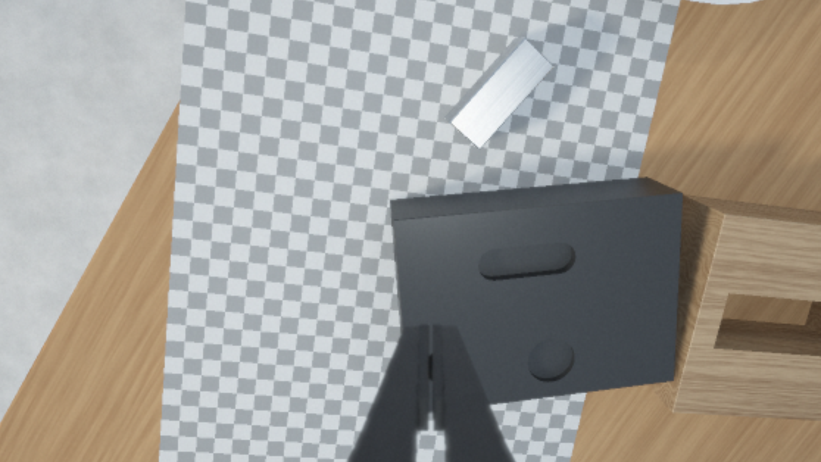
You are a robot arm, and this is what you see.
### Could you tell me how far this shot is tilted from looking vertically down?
18°

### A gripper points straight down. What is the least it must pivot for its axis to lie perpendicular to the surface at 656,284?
0°

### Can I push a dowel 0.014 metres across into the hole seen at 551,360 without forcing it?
yes

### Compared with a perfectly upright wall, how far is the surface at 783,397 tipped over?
90°

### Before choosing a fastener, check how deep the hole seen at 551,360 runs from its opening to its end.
0.004 metres

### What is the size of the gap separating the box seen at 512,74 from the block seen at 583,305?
0.030 metres

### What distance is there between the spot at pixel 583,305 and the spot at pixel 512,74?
0.137 metres

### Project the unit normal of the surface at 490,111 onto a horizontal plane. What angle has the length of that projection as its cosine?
90°

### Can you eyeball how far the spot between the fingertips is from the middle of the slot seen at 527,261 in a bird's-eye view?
0.088 metres

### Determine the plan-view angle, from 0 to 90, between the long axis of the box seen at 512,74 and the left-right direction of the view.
49°

